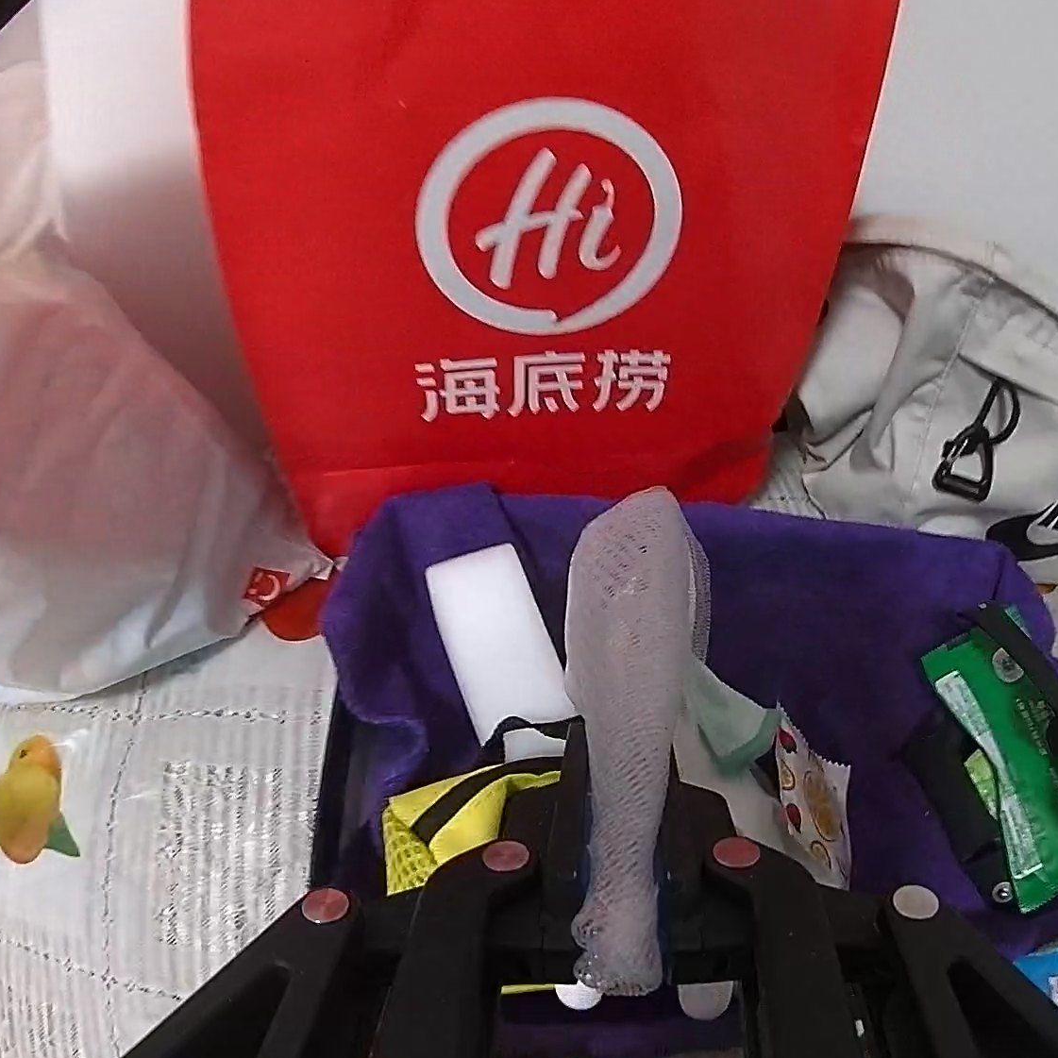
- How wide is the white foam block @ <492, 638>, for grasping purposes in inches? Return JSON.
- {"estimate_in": 1.2}
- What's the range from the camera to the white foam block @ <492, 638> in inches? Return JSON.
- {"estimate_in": 6.6}
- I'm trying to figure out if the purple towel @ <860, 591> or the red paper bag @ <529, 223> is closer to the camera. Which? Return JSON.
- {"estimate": "red paper bag"}
